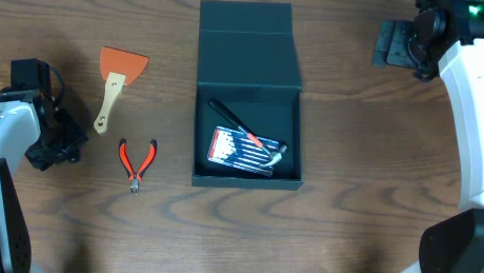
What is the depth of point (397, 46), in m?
0.694
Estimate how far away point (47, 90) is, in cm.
75.6
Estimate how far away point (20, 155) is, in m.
0.587
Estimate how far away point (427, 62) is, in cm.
64.1
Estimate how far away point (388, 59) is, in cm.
69.8
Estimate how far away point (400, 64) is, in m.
0.693
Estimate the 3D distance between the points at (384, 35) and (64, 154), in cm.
56.0
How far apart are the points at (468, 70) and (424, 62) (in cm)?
16.3
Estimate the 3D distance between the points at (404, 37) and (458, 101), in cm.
21.7
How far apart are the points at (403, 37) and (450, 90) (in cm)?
19.9
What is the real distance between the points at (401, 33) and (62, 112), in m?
0.564
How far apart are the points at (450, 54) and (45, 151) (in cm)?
61.4
